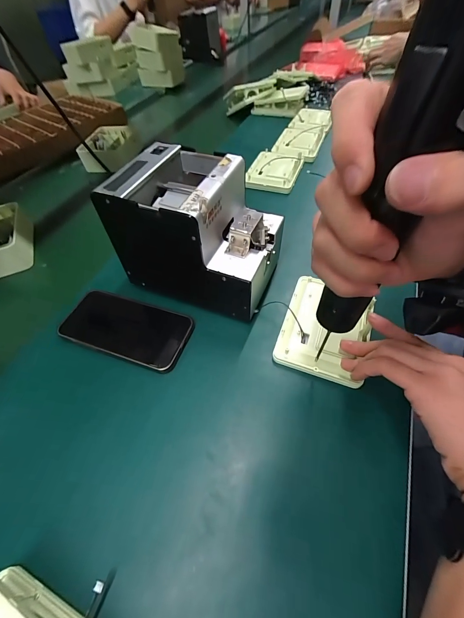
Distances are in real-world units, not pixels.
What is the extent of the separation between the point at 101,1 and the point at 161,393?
1.776 metres

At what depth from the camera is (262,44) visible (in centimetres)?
144.9

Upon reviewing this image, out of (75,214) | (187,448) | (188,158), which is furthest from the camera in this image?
(75,214)

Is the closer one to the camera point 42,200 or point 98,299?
point 98,299

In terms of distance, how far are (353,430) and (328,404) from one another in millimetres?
33

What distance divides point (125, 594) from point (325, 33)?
1716 mm

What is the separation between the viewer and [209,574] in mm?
212

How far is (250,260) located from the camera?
319mm

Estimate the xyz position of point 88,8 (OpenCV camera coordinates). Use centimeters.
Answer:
(-59.8, -125.6, 114.5)

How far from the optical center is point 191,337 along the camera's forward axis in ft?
1.100

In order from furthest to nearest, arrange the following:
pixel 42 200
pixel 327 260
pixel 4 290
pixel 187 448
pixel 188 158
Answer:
1. pixel 42 200
2. pixel 4 290
3. pixel 188 158
4. pixel 187 448
5. pixel 327 260

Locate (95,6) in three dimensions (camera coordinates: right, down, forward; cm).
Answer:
(-57.2, -126.7, 114.8)

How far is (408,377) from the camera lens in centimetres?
22.1

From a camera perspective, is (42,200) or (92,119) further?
(92,119)

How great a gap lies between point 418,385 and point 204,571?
0.220 metres

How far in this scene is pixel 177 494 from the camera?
24.5cm

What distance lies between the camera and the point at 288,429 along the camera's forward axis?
0.281 metres

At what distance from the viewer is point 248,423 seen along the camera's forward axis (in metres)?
0.285

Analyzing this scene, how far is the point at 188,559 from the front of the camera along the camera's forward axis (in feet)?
0.716

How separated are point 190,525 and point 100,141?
78.7cm

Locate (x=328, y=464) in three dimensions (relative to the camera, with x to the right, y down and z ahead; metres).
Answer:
(0.091, 0.147, 0.259)

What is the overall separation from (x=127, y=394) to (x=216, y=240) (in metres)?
0.203

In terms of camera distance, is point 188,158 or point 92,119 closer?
point 188,158
